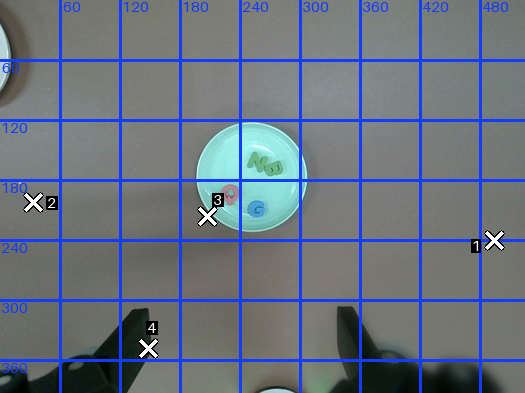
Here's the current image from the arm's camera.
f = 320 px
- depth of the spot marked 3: 60.9 centimetres
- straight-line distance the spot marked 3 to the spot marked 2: 34.0 centimetres
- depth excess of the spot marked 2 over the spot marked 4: 46.7 centimetres
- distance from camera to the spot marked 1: 60.5 centimetres
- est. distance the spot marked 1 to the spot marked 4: 67.6 centimetres
